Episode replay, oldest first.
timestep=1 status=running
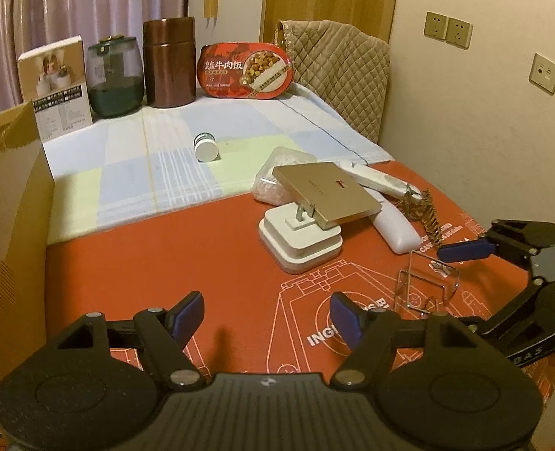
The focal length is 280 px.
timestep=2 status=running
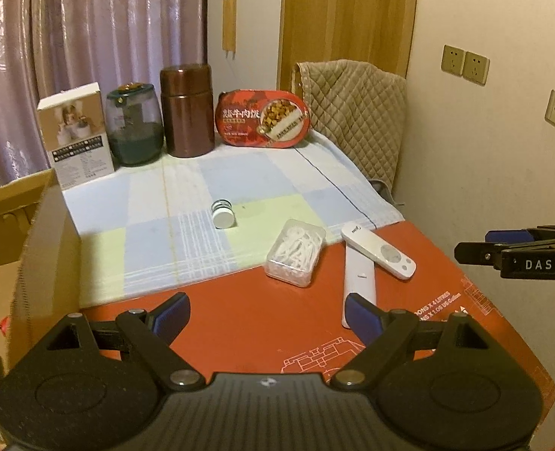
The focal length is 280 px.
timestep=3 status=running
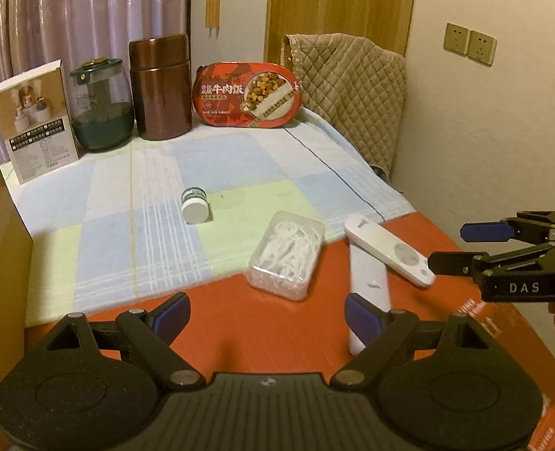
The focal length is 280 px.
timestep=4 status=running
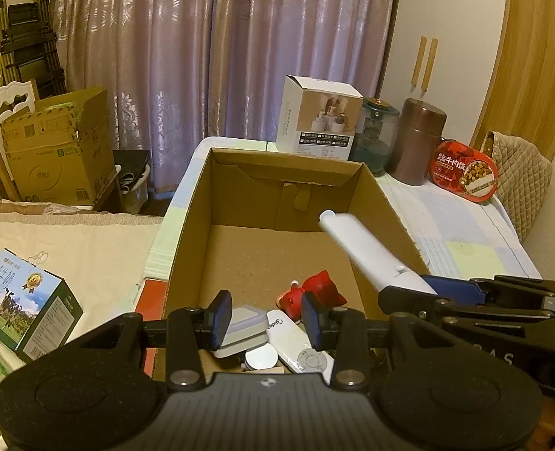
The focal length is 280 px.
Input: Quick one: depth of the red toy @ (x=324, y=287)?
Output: 31.6 centimeters
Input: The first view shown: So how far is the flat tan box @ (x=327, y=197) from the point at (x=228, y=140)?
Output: 22.3 centimeters
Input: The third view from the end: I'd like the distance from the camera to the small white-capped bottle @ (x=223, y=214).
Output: 39.5 centimeters
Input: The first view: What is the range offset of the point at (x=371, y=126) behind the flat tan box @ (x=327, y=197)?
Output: 62.6 centimeters
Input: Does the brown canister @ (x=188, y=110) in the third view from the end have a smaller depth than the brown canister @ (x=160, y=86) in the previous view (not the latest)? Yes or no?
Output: no
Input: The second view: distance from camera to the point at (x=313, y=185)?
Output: 51.5 centimeters
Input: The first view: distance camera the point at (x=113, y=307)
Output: 19.4 centimeters
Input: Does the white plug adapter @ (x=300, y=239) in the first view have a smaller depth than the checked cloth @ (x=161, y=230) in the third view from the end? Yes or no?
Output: yes
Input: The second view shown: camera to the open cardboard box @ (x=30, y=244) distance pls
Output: 17.5 centimeters
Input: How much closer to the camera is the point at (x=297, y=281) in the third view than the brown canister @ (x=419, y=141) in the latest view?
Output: 33.3 centimeters
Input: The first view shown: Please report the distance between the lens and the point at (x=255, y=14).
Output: 59.7 centimeters
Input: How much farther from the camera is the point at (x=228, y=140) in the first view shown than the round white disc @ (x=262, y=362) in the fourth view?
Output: 17.9 centimeters
